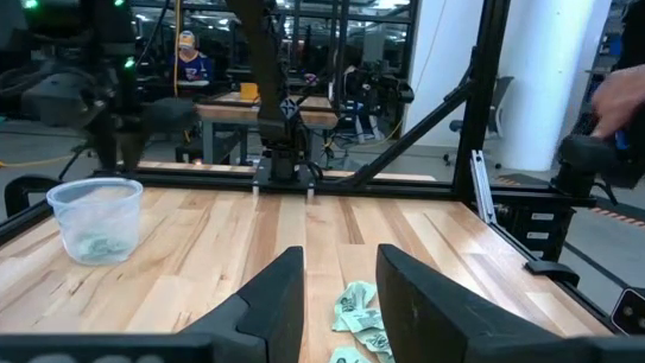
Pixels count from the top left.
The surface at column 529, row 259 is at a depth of 570 millimetres.
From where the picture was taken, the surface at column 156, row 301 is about 397 millimetres away.
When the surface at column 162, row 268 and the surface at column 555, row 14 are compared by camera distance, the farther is the surface at column 555, row 14.
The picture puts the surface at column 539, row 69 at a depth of 3622 millimetres.
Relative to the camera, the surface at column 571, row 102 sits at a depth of 3974 millimetres.
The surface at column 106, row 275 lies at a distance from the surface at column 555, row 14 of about 4150 millimetres.
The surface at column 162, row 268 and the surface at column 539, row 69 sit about 4012 millimetres from each other.
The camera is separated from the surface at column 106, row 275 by 436 millimetres.
